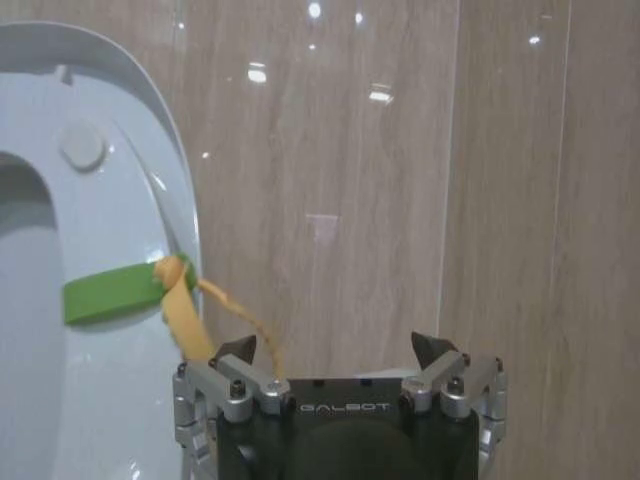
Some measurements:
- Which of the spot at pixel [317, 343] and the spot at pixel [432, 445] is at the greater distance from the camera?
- Seen from the camera, of the spot at pixel [317, 343] and the spot at pixel [432, 445] the further one is the spot at pixel [317, 343].
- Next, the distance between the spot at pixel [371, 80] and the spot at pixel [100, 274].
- Measured point to point, the spot at pixel [371, 80] and the spot at pixel [100, 274] are 48.4 centimetres apart.
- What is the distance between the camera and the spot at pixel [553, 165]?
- The camera sees the spot at pixel [553, 165] at a depth of 33.3 centimetres.
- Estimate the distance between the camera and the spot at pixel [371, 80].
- The estimated depth of the spot at pixel [371, 80] from the camera is 57.1 centimetres.
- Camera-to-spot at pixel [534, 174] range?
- The camera is separated from the spot at pixel [534, 174] by 36.1 centimetres.
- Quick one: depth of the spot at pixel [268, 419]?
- Relative to the camera, the spot at pixel [268, 419] sits at a depth of 12.6 centimetres.
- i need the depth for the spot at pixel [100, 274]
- The camera's distance to the spot at pixel [100, 274] comes out to 22.0 centimetres.
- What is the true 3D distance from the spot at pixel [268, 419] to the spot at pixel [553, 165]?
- Measured in 3D, the distance from the spot at pixel [268, 419] to the spot at pixel [553, 165] is 35.3 centimetres.
